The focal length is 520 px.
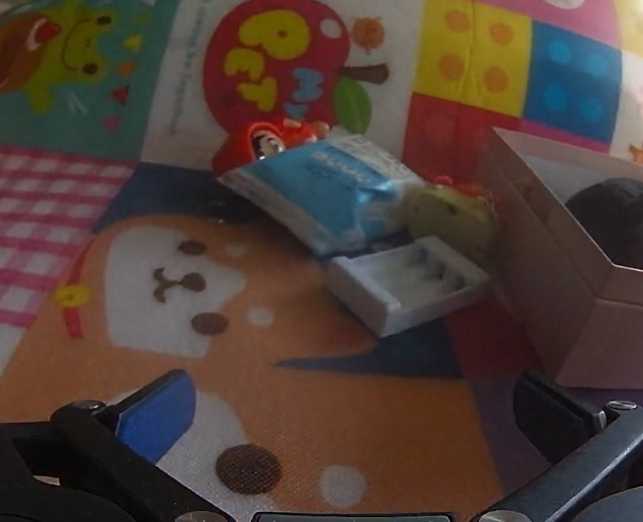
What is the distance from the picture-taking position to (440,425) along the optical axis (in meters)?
0.200

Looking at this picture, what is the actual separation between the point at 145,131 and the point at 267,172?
14.0cm

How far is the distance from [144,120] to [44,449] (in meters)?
0.331

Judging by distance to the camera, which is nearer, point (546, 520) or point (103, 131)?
point (546, 520)

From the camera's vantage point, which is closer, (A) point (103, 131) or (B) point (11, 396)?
(B) point (11, 396)

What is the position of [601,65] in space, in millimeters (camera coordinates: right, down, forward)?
(260, -183, 406)

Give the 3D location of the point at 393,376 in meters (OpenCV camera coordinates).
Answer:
(0.031, 0.051, 0.223)

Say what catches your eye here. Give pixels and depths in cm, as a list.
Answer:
- play mat (5, 222): 27.7 cm

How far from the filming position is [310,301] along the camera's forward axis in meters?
0.261

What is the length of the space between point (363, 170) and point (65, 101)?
0.815 ft

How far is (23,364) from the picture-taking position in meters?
0.189

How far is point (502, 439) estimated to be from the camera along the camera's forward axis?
197 millimetres

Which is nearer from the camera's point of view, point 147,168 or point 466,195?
point 466,195

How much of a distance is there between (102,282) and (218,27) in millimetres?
241

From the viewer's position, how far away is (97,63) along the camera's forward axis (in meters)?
0.367

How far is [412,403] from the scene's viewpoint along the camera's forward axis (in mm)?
210

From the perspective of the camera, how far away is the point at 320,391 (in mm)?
209

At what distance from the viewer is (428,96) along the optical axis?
0.402m
